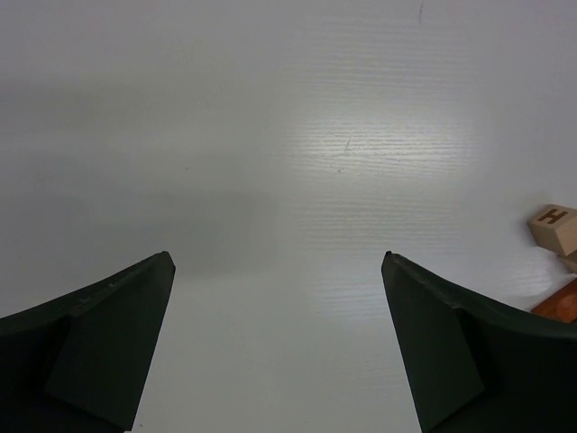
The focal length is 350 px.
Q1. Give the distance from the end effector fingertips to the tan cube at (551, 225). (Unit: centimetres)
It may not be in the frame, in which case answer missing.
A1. about 27.4 cm

